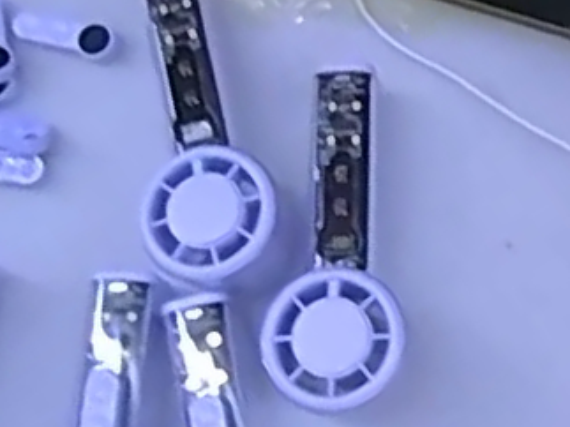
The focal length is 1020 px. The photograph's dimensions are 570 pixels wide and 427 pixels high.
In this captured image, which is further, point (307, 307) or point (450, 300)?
point (450, 300)

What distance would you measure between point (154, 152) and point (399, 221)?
0.420 ft

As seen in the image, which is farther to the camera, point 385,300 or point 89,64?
point 89,64

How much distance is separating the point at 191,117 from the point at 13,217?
0.107m

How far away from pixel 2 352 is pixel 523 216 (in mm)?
251

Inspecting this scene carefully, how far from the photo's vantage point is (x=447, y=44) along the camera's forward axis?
0.492 meters

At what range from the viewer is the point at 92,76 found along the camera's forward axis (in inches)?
20.64

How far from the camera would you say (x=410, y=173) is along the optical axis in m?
0.491

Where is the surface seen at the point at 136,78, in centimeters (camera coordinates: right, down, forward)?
(-7.2, -6.7, 52.5)

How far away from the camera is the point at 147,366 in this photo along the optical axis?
460 millimetres

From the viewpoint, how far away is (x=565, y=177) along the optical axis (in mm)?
466

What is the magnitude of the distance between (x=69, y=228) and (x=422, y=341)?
0.179 meters

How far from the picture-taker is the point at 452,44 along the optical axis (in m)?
0.492

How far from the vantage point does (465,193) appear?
18.98 inches

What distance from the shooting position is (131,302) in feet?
1.542

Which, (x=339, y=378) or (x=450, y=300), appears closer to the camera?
(x=339, y=378)

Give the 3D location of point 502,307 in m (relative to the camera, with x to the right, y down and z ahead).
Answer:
(0.101, 0.045, 0.476)

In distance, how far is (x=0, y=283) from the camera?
518 mm

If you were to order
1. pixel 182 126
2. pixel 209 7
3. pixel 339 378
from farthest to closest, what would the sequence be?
pixel 209 7 → pixel 182 126 → pixel 339 378

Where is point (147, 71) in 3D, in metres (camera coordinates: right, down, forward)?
(-0.067, -0.071, 0.525)

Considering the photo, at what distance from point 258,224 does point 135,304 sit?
0.223 feet

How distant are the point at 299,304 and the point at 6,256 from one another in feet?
0.529

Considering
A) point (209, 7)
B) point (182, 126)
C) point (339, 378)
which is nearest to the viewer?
point (339, 378)
